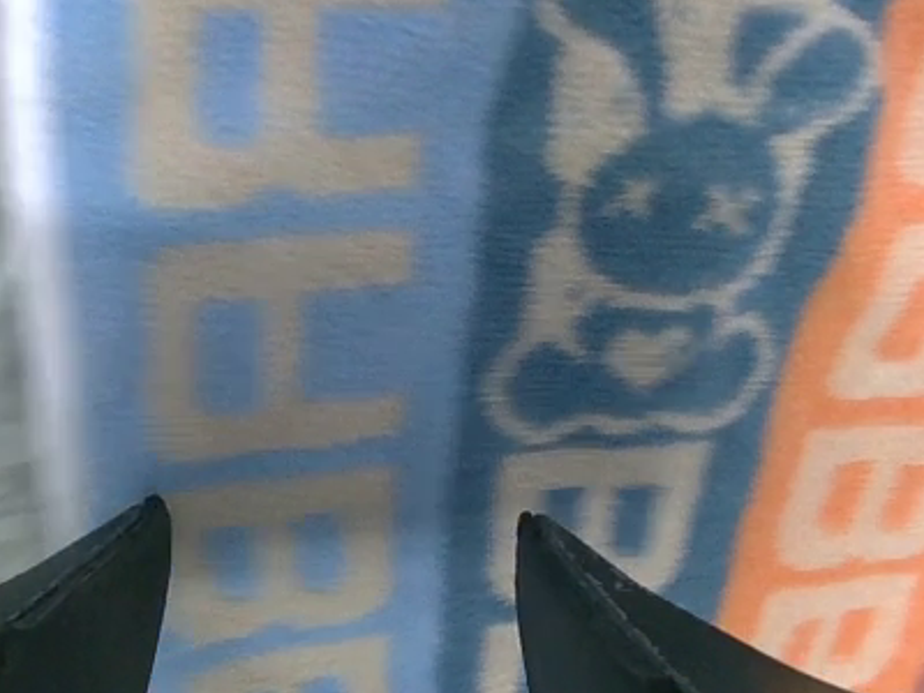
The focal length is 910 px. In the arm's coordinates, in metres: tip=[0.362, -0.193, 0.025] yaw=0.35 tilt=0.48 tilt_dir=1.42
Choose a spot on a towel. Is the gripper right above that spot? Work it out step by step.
Towel: pixel (664, 209)
Going straight down, the gripper lands at: (326, 491)
Offset right in the image ≈ 0.056 m
Offset up in the image ≈ 0.048 m
Image right, in the arm's axes = (cos(yaw), sin(yaw)) = (cos(0.35), sin(0.35)) = (0.939, 0.343)
Image up, in the arm's axes = (-sin(yaw), cos(yaw)) = (-0.343, 0.939)
Move = offset right × image right + offset up × image up = 0.056 × (0.939, 0.343) + 0.048 × (-0.343, 0.939) = (0.036, 0.064) m
New position = tip + move = (0.362, -0.193) + (0.036, 0.064) = (0.398, -0.129) m
Length of the move = √(0.036² + 0.064²) = 0.073 m
Lined up (within 0.02 m)? 0.073 ≥ 0.02, so no
